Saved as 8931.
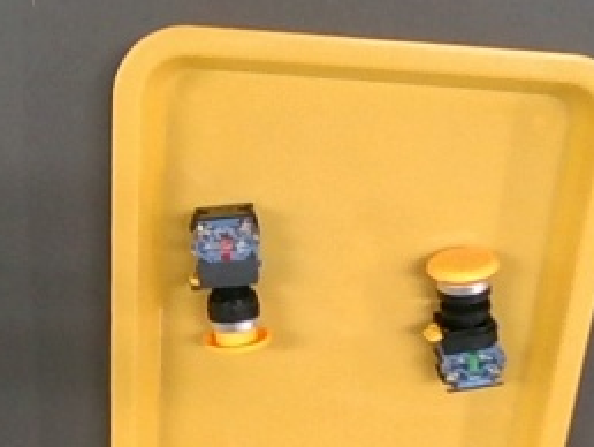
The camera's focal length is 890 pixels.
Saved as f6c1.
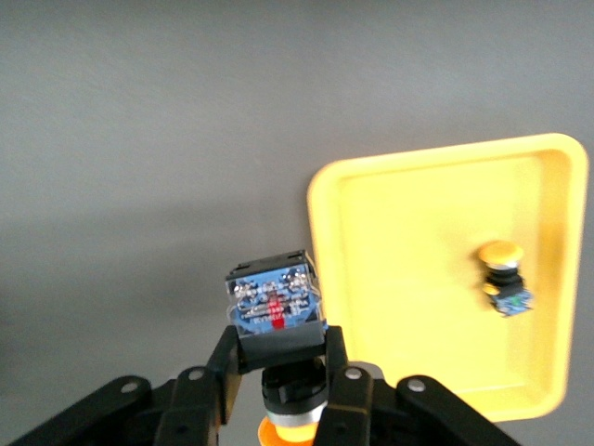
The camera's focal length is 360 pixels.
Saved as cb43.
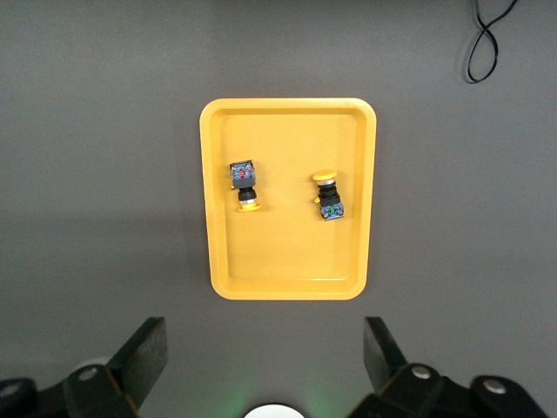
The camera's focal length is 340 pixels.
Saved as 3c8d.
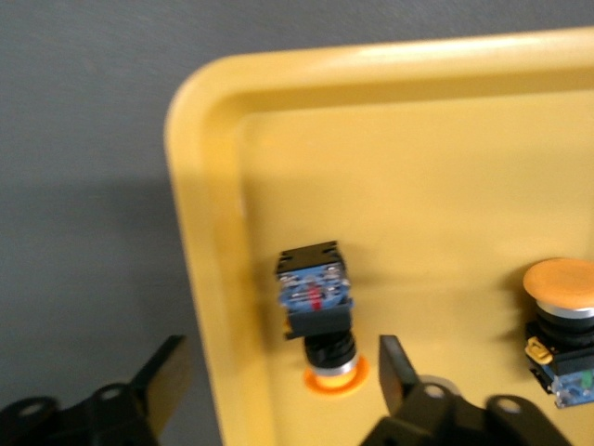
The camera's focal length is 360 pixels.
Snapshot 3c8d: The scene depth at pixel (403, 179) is 18.8 cm.
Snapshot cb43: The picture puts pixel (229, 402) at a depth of 68.2 cm.
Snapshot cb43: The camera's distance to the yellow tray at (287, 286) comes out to 59.7 cm.
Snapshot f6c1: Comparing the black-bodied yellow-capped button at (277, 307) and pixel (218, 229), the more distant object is pixel (218, 229).
